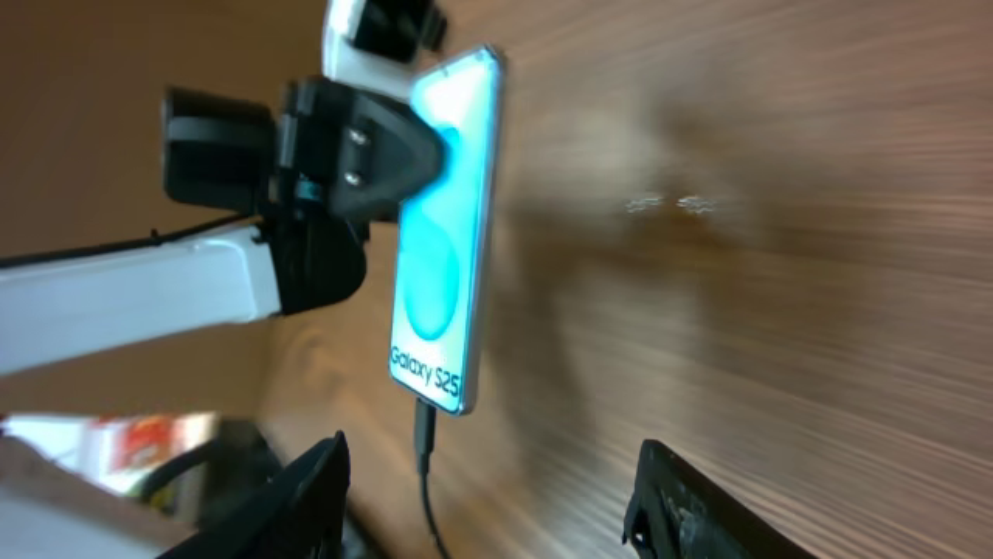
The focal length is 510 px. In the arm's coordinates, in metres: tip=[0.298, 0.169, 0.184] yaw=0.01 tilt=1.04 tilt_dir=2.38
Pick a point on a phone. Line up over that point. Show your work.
Phone: pixel (456, 95)
Going straight down, the gripper lands at: (847, 424)
Offset right in the image ~ -0.073 m
Offset up in the image ~ 0.130 m
Image right, in the arm's axes = (cos(yaw), sin(yaw)) = (cos(0.01), sin(0.01)) = (1.000, 0.010)
Image up, in the arm's axes = (-sin(yaw), cos(yaw)) = (-0.010, 1.000)
Move = offset right * image right + offset up * image up = -0.073 * (1.000, 0.010) + 0.130 * (-0.010, 1.000) = (-0.074, 0.129) m
New position = tip + move = (0.298, 0.169) + (-0.074, 0.129) = (0.224, 0.298) m
Length of the move = sqrt((-0.074)**2 + 0.129**2) = 0.149 m
Already lined up (within 0.02 m)? 0.149 >= 0.02, so no
